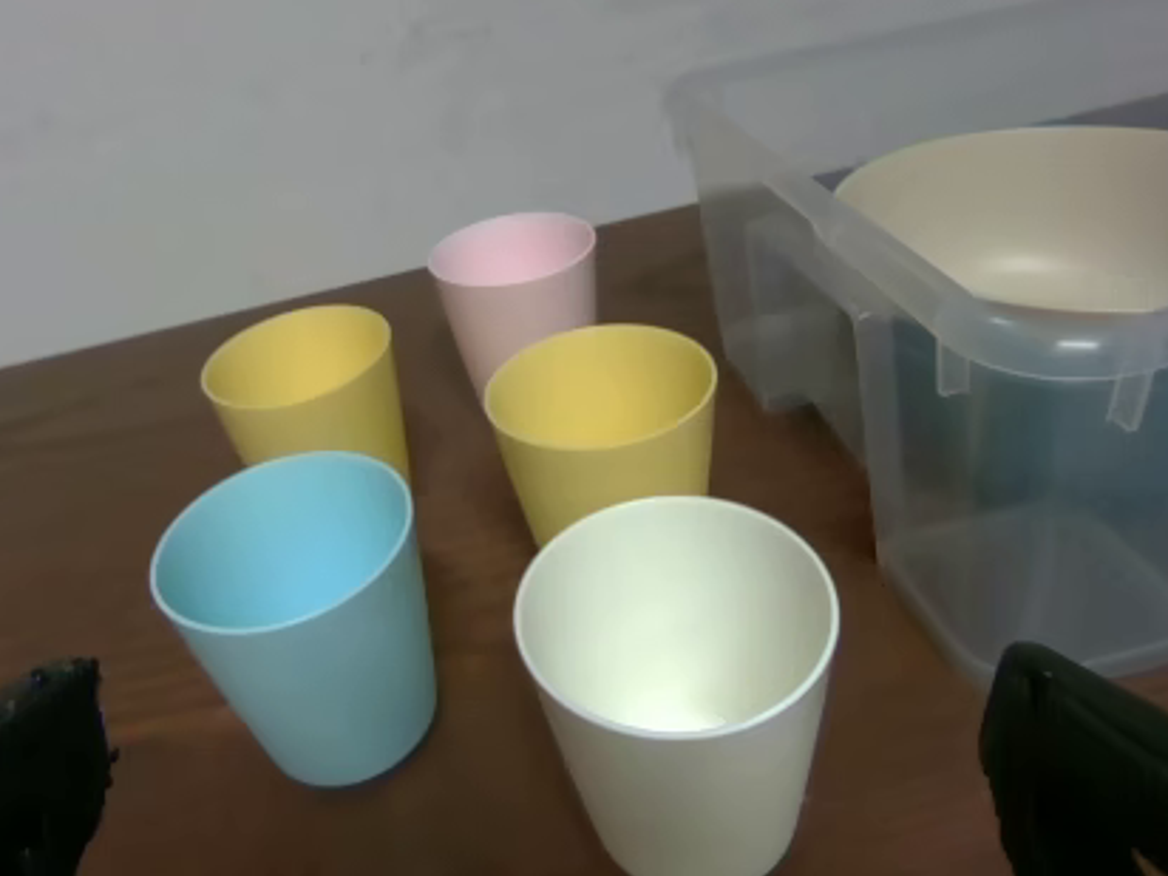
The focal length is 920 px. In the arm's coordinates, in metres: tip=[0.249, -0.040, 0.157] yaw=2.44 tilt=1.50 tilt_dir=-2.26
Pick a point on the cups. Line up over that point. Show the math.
Cups: pixel (678, 764)
Spot straight below the gripper: below the picture
Offset right in the picture ≈ 0.021 m
Offset up in the picture ≈ 0.064 m
Picture right, in the arm's axes = (cos(yaw), sin(yaw)) = (cos(2.44), sin(2.44)) = (-0.764, 0.645)
Picture up, in the arm's axes = (-sin(yaw), cos(yaw)) = (-0.645, -0.764)
Move = offset right × picture right + offset up × picture up = 0.021 × (-0.764, 0.645) + 0.064 × (-0.645, -0.764) = (-0.057, -0.035) m
Goal = tip + move = (0.249, -0.040) + (-0.057, -0.035) = (0.192, -0.075) m
Length of the move = √((-0.057)² + (-0.035)²) = 0.067 m
Lined up before the move (within 0.02 m)? 0.067 ≥ 0.02, so no
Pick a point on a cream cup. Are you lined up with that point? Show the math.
Cream cup: pixel (676, 684)
Spot straight below the gripper: below the picture
Offset right in the picture ≈ 0.026 m
Offset up in the picture ≈ 0.129 m
Picture right, in the arm's axes = (cos(yaw), sin(yaw)) = (cos(2.44), sin(2.44)) = (-0.764, 0.645)
Picture up, in the arm's axes = (-sin(yaw), cos(yaw)) = (-0.645, -0.764)
Move = offset right × picture right + offset up × picture up = 0.026 × (-0.764, 0.645) + 0.129 × (-0.645, -0.764) = (-0.103, -0.082) m
Goal = tip + move = (0.249, -0.040) + (-0.103, -0.082) = (0.146, -0.122) m
Length of the move = √((-0.103)² + (-0.082)²) = 0.132 m
Lined up (within 0.02 m)? 0.132 ≥ 0.02, so no
